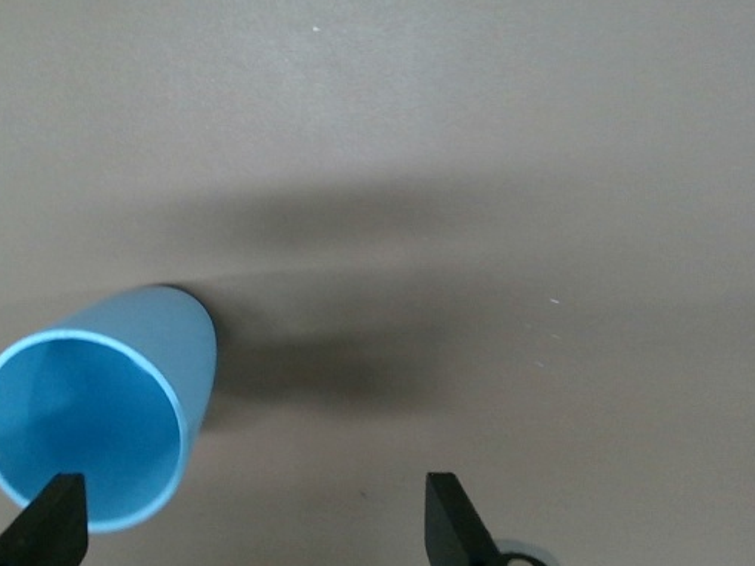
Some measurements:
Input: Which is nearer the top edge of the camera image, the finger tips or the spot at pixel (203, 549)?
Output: The finger tips
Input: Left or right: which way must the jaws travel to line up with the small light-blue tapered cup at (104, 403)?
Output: Left
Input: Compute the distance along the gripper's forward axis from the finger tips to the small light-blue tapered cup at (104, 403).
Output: 11.4 cm
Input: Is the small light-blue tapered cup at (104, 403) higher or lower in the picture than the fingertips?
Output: Higher
